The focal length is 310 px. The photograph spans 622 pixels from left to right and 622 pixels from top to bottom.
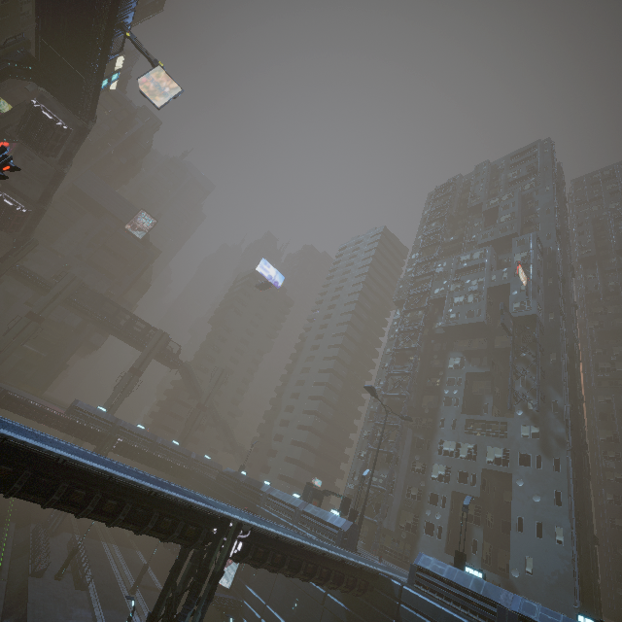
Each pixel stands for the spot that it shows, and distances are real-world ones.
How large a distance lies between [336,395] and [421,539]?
99.6ft

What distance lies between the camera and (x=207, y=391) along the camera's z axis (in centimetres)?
6209

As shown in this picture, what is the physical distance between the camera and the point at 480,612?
17.8 meters

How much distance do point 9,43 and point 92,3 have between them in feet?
38.1

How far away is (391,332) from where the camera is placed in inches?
2270

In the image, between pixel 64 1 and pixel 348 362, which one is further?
pixel 348 362

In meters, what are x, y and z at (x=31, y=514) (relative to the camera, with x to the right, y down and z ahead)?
(-36.75, 26.78, 40.91)

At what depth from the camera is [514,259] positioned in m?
44.7

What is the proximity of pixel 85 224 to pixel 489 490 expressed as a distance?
86.6m

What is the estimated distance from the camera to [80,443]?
55625 millimetres

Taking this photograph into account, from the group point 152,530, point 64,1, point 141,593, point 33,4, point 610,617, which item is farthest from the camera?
point 610,617

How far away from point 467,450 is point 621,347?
131 ft

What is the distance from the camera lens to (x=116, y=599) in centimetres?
3036

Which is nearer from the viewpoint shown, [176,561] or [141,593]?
[176,561]

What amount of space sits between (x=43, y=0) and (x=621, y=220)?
313 feet

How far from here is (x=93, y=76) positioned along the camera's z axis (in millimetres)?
29219

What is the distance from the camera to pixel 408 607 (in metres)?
20.0

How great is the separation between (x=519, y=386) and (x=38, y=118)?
6092 cm

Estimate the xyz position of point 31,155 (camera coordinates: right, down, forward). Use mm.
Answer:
(-33383, -18636, 37156)

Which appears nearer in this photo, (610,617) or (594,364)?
(610,617)

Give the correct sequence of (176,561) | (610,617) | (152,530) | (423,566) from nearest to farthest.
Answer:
(152,530) < (176,561) < (423,566) < (610,617)

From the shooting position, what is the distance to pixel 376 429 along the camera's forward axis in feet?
149

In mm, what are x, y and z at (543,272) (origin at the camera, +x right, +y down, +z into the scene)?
(32674, -5389, 43656)
